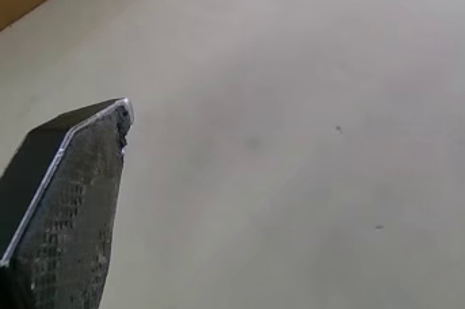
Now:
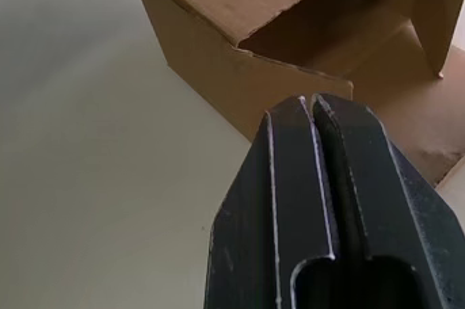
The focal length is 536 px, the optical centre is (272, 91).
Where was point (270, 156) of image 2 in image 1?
on the gripper
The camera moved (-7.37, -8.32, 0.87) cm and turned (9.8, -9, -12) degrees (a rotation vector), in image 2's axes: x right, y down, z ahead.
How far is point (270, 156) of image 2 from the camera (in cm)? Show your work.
Match in image 1: it moves with the camera, so can't triangulate
Depth ≈ 7.3 cm
